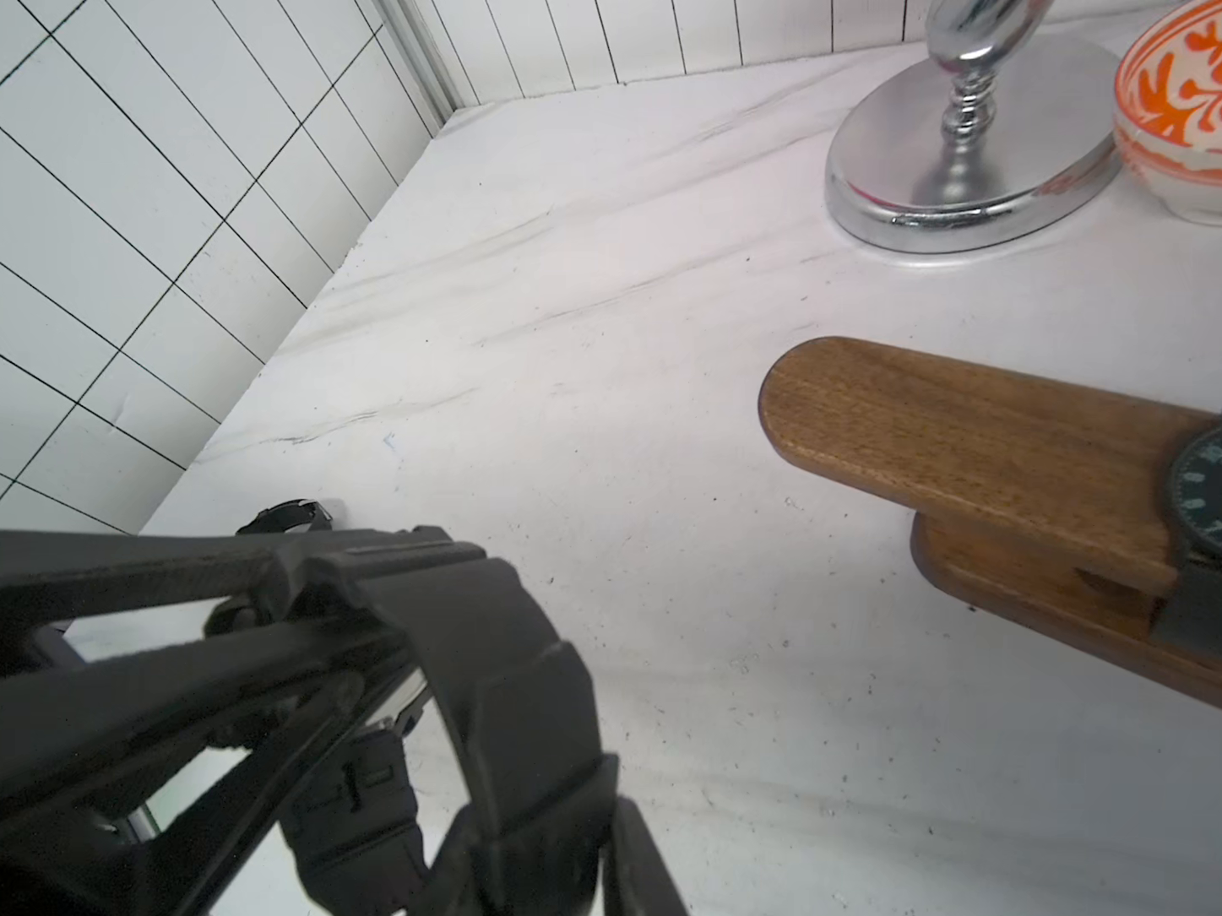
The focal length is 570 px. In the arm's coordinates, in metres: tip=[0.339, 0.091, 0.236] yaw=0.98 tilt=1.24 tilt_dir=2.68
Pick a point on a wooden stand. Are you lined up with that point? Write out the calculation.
Wooden stand: pixel (1023, 462)
Spot straight below the gripper: (551, 830)
Offset right in the image ~ 0.172 m
Offset up in the image ~ 0.160 m
Image right, in the arm's axes = (cos(yaw), sin(yaw)) = (cos(0.98), sin(0.98)) = (0.557, 0.830)
Image up, in the arm's axes = (-sin(yaw), cos(yaw)) = (-0.830, 0.557)
Move = offset right * image right + offset up * image up = 0.172 * (0.557, 0.830) + 0.160 * (-0.830, 0.557) = (-0.037, 0.232) m
Goal = tip + move = (0.339, 0.091) + (-0.037, 0.232) = (0.302, 0.323) m
Distance to move = sqrt((-0.037)**2 + 0.232**2) = 0.235 m
Lined up (within 0.02 m)? 0.235 >= 0.02, so no
